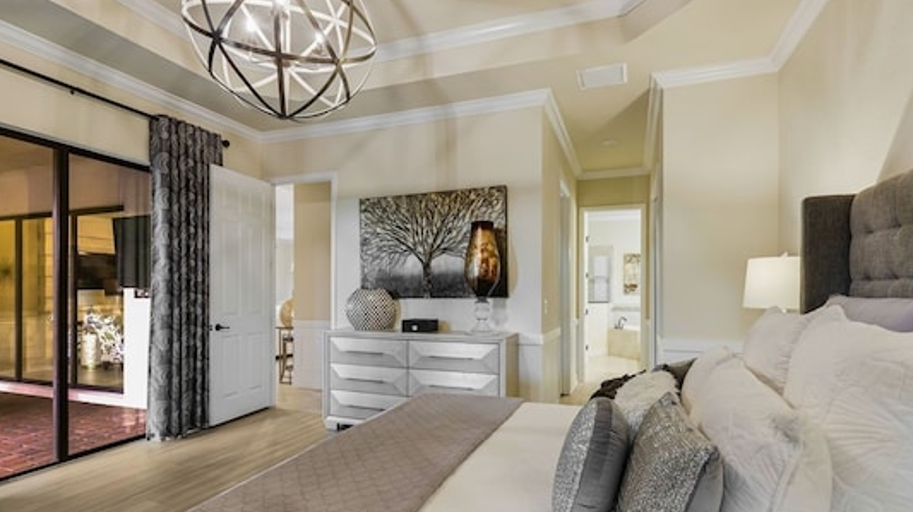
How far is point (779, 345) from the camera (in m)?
1.516
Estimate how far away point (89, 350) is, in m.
4.316
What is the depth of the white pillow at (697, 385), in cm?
159.2
